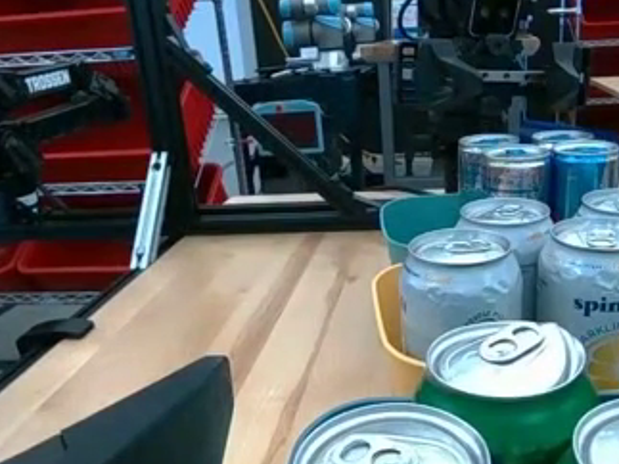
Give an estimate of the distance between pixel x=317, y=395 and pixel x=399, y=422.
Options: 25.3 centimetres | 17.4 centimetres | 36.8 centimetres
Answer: 25.3 centimetres
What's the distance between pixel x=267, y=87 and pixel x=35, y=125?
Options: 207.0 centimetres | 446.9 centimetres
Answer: 207.0 centimetres
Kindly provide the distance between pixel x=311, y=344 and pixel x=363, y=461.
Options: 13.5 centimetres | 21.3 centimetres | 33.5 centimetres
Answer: 33.5 centimetres
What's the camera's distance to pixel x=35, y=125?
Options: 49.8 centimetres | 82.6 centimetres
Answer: 82.6 centimetres
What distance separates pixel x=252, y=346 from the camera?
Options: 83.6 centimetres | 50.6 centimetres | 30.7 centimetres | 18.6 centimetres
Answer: 50.6 centimetres
